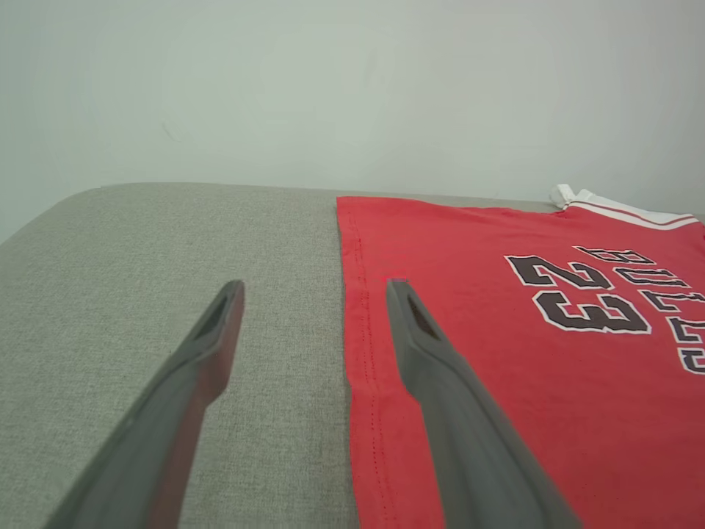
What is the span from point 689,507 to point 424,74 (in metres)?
0.518

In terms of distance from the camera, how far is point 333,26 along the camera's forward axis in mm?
471

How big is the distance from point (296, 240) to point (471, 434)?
10.15 inches

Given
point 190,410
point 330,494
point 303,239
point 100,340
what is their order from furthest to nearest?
point 303,239 → point 100,340 → point 330,494 → point 190,410

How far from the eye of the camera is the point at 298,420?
18.7 cm

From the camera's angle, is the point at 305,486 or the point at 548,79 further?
the point at 548,79

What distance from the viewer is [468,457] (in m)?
0.065

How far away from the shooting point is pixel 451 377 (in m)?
0.078

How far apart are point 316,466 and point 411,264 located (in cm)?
17.0

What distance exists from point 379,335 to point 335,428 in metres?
0.065

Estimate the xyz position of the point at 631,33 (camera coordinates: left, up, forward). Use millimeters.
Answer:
(-390, 324, 518)

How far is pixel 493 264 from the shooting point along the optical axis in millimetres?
310

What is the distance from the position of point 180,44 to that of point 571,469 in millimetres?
593

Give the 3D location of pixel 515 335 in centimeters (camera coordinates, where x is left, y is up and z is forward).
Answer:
(-10.5, -4.6, 24.9)

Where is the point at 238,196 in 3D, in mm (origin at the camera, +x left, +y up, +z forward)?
(127, 75, 383)

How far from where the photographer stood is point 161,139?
0.520 m

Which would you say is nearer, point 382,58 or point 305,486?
point 305,486

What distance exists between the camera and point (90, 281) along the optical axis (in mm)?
251

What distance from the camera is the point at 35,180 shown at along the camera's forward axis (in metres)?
0.527

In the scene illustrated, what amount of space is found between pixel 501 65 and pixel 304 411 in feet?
1.788

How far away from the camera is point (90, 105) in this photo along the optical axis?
0.479 metres

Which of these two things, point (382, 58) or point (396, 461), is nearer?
point (396, 461)

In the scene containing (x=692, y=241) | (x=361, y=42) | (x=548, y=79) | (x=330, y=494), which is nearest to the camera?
(x=330, y=494)
